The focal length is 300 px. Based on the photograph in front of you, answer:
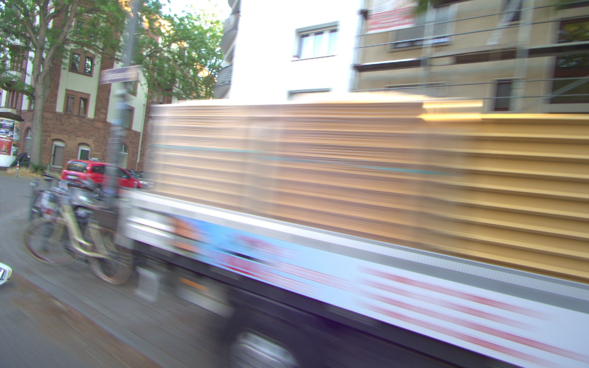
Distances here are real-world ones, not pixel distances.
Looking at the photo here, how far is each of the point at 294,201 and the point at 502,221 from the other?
1.16 m

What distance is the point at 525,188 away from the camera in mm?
1425

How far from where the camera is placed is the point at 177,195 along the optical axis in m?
2.56

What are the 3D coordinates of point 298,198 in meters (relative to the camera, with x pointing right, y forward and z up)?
(0.01, 2.00, -0.04)

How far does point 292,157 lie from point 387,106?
68cm

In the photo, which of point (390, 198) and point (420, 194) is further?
point (390, 198)

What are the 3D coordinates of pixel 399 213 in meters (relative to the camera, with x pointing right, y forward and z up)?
(0.56, 1.63, -0.11)

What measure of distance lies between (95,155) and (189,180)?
32940 millimetres

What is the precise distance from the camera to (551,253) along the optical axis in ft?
4.28

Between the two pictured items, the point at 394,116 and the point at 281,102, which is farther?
the point at 281,102

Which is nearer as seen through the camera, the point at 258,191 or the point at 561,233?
the point at 561,233

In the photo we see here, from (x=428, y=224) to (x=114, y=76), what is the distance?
14.8 ft

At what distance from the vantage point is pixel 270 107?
214 cm

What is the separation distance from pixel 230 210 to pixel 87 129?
3367 centimetres

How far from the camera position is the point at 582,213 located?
130 cm

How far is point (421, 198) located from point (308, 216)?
2.26 feet

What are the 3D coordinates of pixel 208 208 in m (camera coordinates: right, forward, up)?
(-0.63, 2.19, -0.12)

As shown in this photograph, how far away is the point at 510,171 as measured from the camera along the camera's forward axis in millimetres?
1354

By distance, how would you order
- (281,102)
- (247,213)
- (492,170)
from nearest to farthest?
(492,170), (281,102), (247,213)

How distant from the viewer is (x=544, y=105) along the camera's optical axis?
4.48 ft

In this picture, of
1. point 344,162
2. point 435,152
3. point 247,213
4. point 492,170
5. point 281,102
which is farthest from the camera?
point 247,213

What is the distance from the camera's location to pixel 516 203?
4.67ft

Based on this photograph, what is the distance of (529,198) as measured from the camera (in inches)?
53.2
